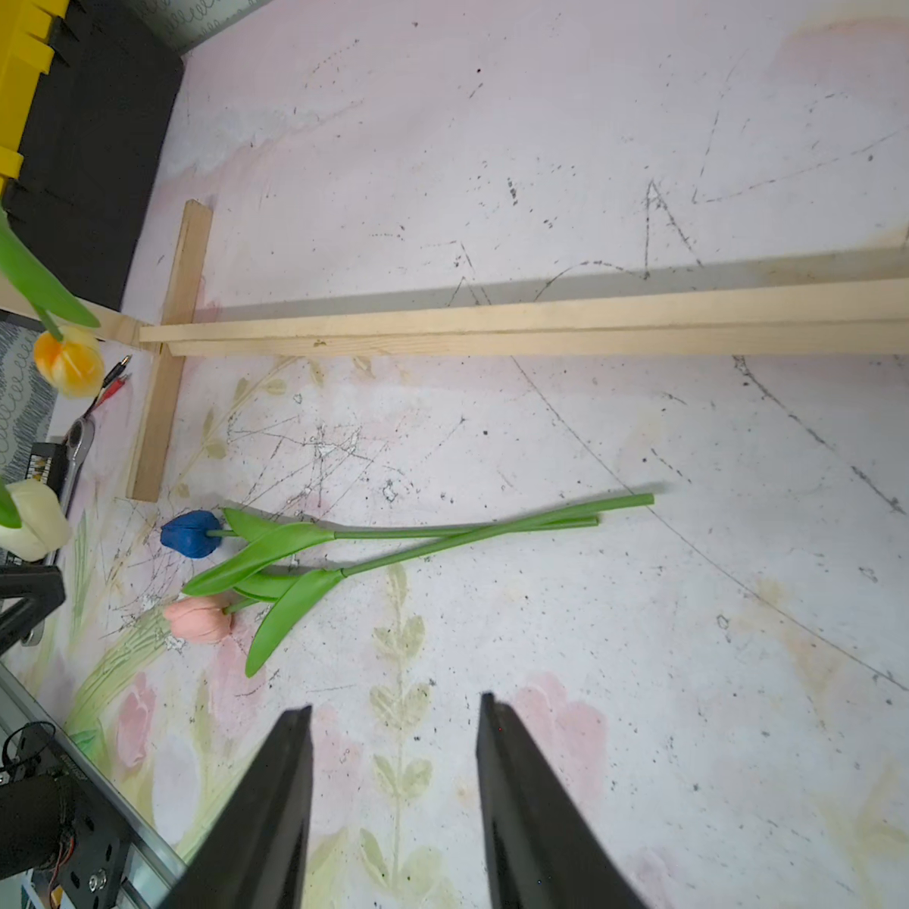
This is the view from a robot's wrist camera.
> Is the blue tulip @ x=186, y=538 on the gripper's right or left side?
left
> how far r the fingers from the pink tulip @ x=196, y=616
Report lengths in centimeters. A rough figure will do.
30
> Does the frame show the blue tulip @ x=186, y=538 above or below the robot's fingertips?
above
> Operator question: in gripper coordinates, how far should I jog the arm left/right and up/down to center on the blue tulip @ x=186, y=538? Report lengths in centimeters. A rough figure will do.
left by 15; down by 14
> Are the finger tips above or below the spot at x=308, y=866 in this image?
above
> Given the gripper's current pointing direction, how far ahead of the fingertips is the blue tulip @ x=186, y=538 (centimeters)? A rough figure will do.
24
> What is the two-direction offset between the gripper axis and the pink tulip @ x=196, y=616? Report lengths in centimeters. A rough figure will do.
left by 14; down by 17
